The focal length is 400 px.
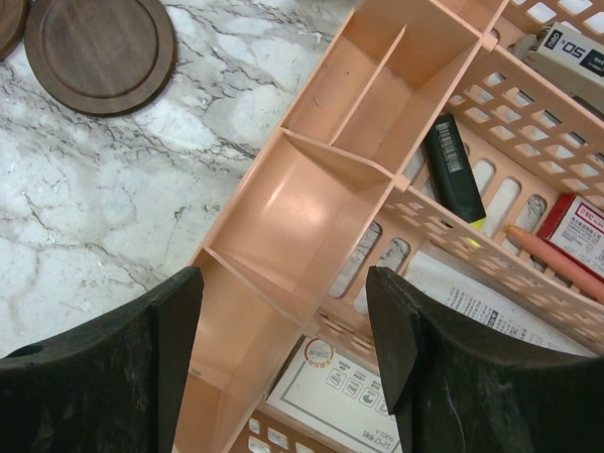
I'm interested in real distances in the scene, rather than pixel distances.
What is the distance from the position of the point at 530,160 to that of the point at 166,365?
26.1cm

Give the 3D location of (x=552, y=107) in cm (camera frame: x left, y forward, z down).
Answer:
(-12.9, 20.2, -6.1)

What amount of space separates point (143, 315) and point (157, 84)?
0.196 m

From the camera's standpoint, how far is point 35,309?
251 millimetres

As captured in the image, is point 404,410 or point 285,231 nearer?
point 404,410

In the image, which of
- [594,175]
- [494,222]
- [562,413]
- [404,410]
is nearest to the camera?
[562,413]

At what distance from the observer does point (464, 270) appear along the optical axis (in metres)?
0.268

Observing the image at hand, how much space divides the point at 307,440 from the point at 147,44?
269 millimetres

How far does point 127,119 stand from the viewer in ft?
0.830

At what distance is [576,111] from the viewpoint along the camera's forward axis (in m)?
0.195

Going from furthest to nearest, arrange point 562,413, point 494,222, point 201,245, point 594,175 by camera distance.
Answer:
point 494,222
point 594,175
point 201,245
point 562,413

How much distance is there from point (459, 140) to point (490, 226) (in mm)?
67

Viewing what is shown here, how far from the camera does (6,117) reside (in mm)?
245

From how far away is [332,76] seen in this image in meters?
0.256

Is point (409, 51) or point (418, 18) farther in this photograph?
point (409, 51)

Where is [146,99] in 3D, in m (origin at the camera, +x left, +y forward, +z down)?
(0.098, 0.248, -0.080)

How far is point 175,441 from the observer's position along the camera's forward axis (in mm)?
187

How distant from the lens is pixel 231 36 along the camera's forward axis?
0.259 metres

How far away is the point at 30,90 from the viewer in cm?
24.6

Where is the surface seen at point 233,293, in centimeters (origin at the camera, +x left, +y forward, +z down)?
(4.5, 26.2, 4.4)

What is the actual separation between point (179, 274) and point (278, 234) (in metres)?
0.114

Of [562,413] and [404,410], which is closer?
[562,413]

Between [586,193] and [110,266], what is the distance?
1.043 feet
